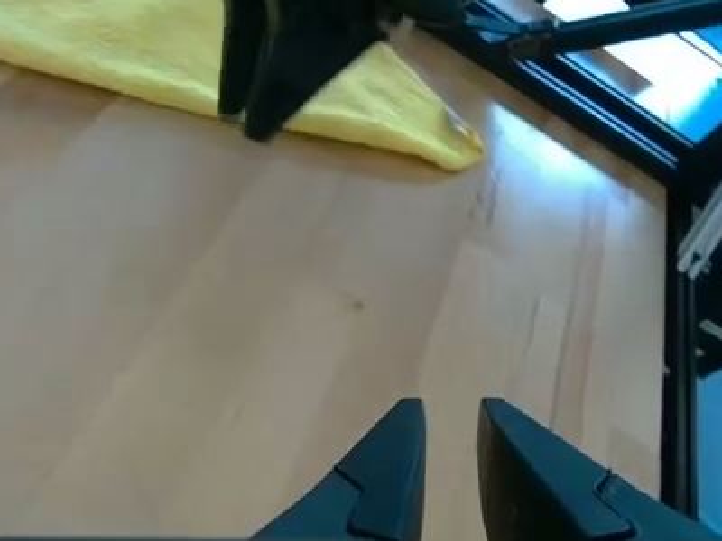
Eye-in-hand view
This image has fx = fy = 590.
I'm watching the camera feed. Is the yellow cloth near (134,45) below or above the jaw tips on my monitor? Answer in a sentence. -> The yellow cloth near (134,45) appears above the jaw tips in the camera image.
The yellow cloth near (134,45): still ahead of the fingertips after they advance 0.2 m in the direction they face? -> yes
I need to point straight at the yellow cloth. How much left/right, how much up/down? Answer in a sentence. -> That's 0.178 m left and 0.099 m up.
